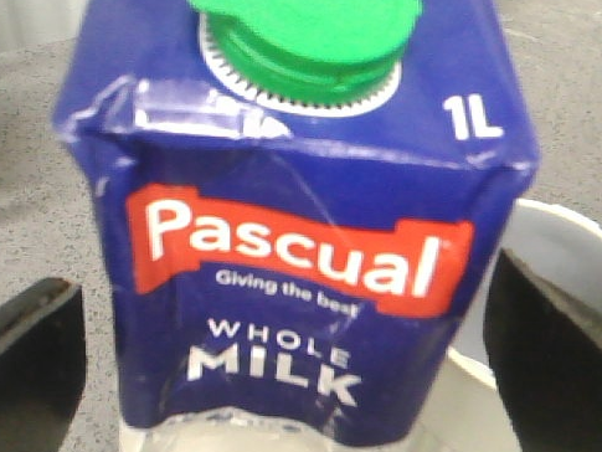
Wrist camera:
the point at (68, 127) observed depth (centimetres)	7.9
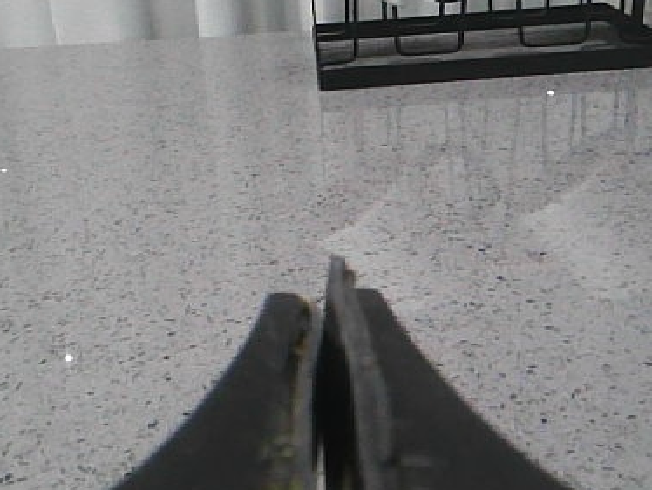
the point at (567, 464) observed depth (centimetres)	23.8
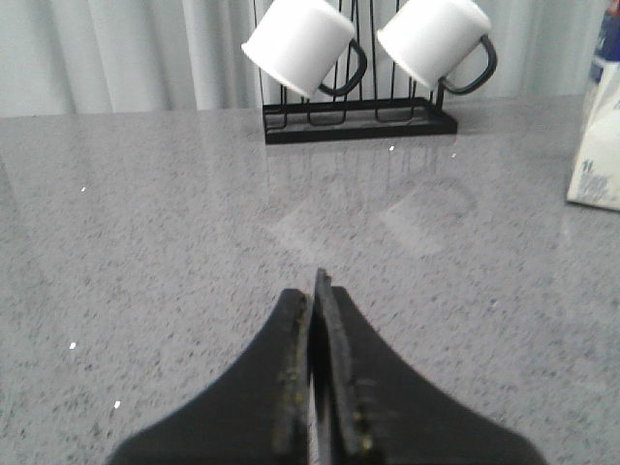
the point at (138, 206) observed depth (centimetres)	41.0
